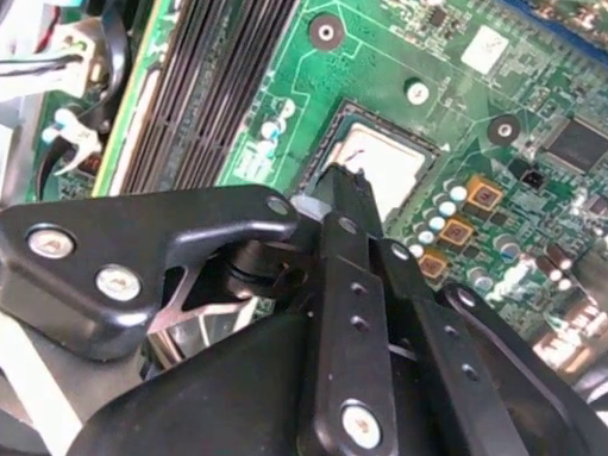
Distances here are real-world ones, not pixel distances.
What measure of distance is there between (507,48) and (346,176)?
0.072 metres

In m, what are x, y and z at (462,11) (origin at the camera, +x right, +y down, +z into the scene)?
(0.052, -0.072, 0.154)

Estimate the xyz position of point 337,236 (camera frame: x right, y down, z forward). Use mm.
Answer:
(8, 2, 112)

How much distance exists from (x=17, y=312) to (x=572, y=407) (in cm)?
10.6

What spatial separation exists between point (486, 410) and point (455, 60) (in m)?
0.124

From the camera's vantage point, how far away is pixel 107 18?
0.422ft

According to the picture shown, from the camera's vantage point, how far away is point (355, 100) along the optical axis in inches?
6.68

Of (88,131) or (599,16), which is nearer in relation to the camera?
(599,16)

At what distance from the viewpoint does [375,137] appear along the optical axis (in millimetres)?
170

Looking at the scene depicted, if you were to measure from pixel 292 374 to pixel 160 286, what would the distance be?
2.5cm

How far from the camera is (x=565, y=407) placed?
96 millimetres

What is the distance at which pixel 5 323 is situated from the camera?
0.227 feet

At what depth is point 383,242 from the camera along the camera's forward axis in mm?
125

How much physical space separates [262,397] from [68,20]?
0.482 feet

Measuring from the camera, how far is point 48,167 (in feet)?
0.568

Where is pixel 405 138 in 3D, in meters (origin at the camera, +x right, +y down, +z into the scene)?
(0.037, -0.033, 0.173)

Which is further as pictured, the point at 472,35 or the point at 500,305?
the point at 500,305

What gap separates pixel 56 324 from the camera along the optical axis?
0.220 feet

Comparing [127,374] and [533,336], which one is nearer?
[127,374]

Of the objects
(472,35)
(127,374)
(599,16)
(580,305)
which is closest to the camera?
(127,374)

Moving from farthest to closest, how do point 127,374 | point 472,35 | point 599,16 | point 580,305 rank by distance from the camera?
point 580,305 > point 472,35 > point 599,16 > point 127,374

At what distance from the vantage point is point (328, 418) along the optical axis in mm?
62

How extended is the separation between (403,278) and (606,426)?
2.04 inches
